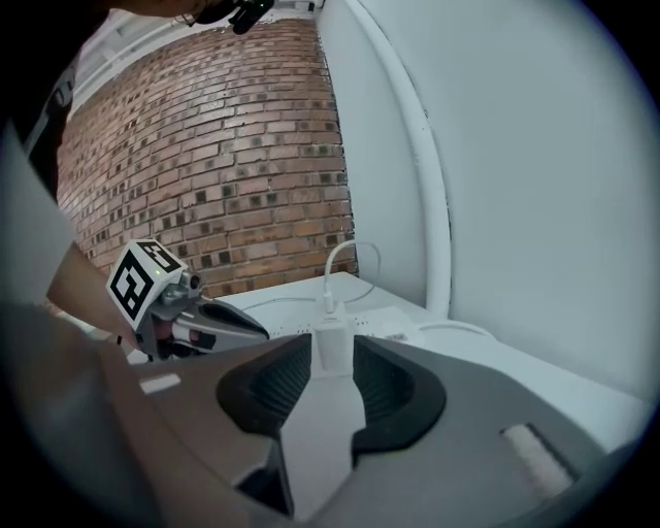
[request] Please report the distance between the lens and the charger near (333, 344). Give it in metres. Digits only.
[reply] 0.123
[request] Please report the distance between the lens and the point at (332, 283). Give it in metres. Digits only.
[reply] 0.508
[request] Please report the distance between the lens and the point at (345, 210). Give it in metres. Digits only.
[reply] 0.600
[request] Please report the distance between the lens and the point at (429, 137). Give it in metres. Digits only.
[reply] 0.192
